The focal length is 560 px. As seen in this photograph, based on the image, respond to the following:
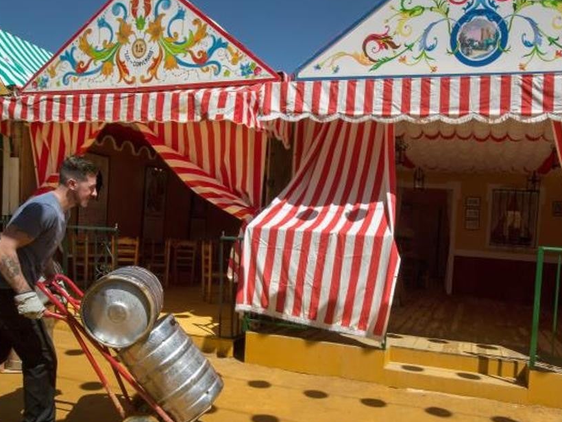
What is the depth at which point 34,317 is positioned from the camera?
9.19 feet

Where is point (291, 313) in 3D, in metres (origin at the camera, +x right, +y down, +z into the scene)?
(0.09, 0.87, 4.73)

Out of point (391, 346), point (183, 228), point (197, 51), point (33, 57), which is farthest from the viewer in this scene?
point (183, 228)

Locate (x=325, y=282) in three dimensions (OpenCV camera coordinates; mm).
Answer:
(367, 593, 4648)

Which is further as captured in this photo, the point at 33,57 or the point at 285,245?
the point at 33,57

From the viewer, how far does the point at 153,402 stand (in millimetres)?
3080

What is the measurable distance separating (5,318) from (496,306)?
269 inches

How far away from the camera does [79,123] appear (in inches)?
232

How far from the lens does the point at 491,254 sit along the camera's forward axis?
8.89 metres

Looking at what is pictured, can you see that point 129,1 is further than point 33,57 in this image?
No

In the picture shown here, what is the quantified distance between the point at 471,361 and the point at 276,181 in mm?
2514

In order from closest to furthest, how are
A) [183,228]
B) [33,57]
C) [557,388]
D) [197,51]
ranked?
1. [557,388]
2. [197,51]
3. [33,57]
4. [183,228]

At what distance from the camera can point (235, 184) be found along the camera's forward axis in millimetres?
5414

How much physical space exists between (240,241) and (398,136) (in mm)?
2782

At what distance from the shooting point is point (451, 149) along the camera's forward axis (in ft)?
24.0

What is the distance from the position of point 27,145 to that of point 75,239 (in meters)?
1.28

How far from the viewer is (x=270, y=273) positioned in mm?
4809

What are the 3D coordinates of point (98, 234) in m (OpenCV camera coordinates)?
(-2.70, 0.35, 8.24)

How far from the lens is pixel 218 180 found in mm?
5499

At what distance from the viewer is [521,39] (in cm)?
500

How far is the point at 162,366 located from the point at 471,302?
20.6 feet

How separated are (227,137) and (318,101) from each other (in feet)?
3.59

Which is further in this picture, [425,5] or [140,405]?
[425,5]
